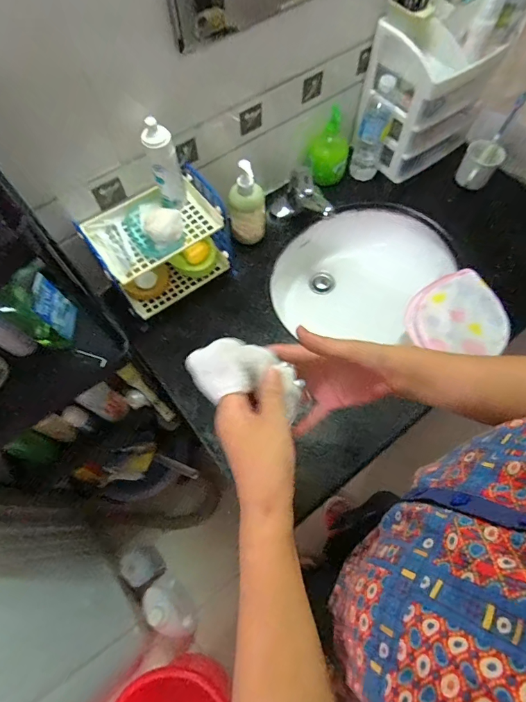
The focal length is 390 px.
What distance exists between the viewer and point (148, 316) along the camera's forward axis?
759 mm

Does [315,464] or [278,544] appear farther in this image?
[315,464]

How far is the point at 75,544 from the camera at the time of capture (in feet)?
3.23

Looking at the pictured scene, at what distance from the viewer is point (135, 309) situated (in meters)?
0.75

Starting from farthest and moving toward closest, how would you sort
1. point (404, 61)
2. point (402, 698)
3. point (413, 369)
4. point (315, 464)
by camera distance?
1. point (404, 61)
2. point (315, 464)
3. point (413, 369)
4. point (402, 698)

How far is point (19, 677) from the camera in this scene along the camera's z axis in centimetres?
62.4

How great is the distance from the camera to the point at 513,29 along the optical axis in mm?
739

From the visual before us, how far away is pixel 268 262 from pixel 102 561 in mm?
889

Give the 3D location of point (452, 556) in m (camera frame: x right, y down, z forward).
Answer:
(0.118, 0.128, 0.241)

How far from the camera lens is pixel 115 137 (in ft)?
2.01

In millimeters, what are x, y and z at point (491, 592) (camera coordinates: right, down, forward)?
(121, 128, 206)

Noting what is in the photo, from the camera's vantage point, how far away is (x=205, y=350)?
14.16 inches

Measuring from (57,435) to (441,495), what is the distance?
763mm

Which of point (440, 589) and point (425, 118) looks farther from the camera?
point (425, 118)

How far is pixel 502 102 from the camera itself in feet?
2.61

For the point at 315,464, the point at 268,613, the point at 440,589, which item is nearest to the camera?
the point at 440,589

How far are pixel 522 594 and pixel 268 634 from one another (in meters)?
0.16

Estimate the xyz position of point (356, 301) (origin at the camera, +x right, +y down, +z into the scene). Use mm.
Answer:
(249, -133, 1034)

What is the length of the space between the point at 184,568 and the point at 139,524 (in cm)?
20.3

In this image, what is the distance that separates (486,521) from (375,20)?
0.91 meters

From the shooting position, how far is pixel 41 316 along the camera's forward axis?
56.6 cm

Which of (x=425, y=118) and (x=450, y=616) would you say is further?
(x=425, y=118)

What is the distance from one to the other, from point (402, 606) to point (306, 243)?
839mm
